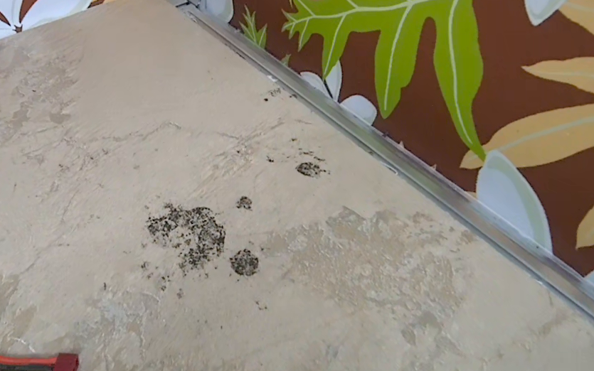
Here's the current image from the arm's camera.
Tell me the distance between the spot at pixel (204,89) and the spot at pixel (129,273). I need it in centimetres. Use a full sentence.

The Euclidean distance from the spot at pixel (204,89) to the spot at pixel (129,273) measures 19.6 cm.

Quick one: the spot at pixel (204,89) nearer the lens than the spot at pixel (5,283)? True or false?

False

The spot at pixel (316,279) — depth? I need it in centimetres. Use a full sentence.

The range from the camera to the spot at pixel (316,279) is 30.8 cm.

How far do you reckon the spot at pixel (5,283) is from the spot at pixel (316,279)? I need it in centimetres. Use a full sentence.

The distance from the spot at pixel (5,283) to the spot at pixel (316,279) is 19.6 cm.

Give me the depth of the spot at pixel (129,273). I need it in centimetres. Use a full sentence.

The distance from the camera to the spot at pixel (129,273) is 29.0 cm.

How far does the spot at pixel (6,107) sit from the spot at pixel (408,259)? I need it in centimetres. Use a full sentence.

A string stretched from the spot at pixel (408,259) to the spot at pixel (6,107) would measure 34.8 cm.

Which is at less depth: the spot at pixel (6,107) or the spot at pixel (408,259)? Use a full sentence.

Comparing the spot at pixel (6,107) with the spot at pixel (408,259), the nearer to the camera is the spot at pixel (408,259).

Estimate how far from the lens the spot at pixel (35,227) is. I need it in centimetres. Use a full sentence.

The distance between the camera and the spot at pixel (35,227) comes out to 30.2 cm.

